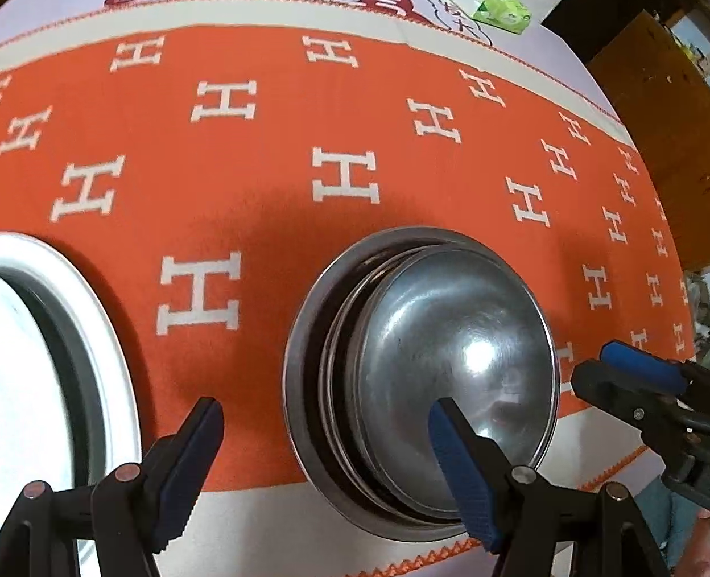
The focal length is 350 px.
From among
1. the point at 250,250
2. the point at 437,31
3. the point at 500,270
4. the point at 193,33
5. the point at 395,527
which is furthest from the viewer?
the point at 437,31

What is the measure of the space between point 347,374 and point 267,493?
9.3cm

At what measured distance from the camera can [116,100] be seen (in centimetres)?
19.3

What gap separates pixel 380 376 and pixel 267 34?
314mm

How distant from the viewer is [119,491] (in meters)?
0.057

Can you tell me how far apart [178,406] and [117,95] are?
0.236m

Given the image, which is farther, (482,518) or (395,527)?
(395,527)

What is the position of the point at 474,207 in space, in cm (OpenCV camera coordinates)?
(9.4, -6.3, 25.8)

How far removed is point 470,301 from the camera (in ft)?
0.473

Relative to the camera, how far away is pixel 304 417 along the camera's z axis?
0.412 ft

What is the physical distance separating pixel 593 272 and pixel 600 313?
0.042 meters

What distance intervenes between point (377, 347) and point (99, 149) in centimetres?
22.3

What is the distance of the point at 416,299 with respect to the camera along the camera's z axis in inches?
5.34

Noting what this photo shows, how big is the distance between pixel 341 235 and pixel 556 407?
157 mm

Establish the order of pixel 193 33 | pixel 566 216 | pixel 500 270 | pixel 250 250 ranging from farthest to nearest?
1. pixel 566 216
2. pixel 193 33
3. pixel 250 250
4. pixel 500 270

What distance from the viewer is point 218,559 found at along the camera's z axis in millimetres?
135

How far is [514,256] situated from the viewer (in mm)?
258

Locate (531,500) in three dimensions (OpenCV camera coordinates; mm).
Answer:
(43, 48, 63)

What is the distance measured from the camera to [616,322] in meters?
0.290

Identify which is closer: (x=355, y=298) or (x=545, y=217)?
(x=355, y=298)

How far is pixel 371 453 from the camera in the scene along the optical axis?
113 mm

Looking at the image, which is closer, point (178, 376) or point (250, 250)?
point (178, 376)

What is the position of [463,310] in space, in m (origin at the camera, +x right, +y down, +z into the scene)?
(0.046, 0.009, 0.144)
